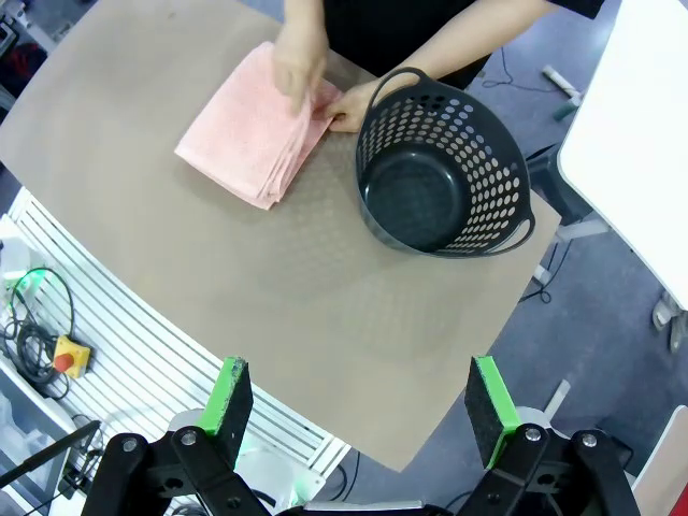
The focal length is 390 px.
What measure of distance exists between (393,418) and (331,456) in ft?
0.725

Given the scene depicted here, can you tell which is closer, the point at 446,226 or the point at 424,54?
the point at 424,54

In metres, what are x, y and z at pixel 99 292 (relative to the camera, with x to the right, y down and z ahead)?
(-0.570, 0.065, 0.773)

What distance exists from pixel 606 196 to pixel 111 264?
104.6cm

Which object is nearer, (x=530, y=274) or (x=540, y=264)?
(x=530, y=274)

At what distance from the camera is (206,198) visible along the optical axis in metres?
0.663

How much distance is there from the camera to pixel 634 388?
64.76 inches

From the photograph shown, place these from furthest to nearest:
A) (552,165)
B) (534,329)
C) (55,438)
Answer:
1. (534,329)
2. (552,165)
3. (55,438)

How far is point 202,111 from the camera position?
2.011 feet

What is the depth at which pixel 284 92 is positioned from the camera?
57.0 centimetres

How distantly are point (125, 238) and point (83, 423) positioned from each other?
19.95 inches

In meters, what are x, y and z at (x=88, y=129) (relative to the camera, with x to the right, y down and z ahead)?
(-0.537, -0.282, 0.652)

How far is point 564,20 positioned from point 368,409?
245.1 cm

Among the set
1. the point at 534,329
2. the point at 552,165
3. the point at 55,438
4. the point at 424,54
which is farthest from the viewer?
the point at 534,329

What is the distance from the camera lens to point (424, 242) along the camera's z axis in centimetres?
68.6

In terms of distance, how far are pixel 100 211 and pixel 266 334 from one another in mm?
406

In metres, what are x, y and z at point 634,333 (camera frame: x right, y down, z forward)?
(1.554, 0.371, 1.661)

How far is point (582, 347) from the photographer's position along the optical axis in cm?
163.5

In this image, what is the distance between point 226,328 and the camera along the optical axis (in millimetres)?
652

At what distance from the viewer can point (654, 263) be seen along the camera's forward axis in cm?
73.0

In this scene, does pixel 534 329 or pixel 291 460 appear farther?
pixel 534 329

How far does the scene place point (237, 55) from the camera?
68.2cm

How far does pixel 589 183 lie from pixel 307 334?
0.677 m
